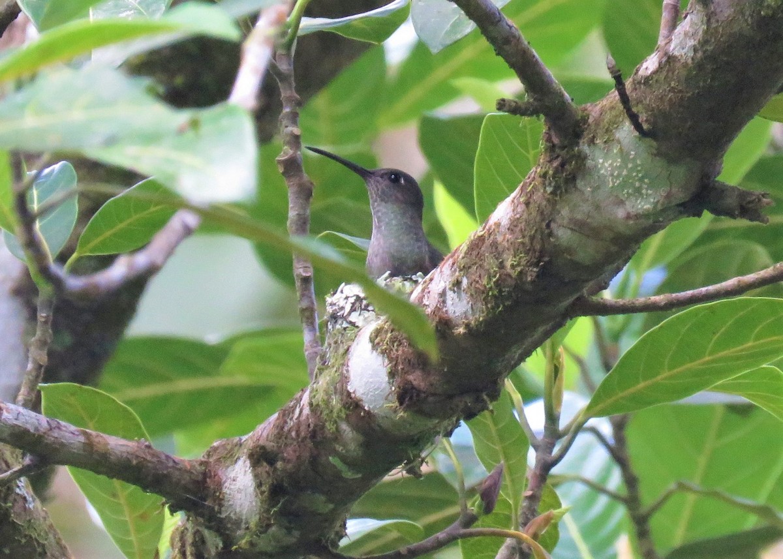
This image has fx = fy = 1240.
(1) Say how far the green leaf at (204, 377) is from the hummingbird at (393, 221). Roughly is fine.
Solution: 9 centimeters
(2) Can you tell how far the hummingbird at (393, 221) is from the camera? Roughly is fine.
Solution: 43 centimeters
